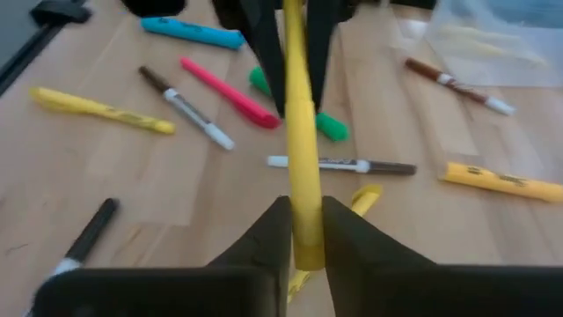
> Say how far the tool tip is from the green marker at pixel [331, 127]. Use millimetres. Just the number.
174
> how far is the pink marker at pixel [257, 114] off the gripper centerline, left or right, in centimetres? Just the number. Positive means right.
-3.1
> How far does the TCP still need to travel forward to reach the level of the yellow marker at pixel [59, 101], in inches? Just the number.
6.2
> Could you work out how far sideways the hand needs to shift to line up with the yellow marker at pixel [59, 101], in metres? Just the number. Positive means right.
-0.206
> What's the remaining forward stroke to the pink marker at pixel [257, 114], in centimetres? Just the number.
17.4
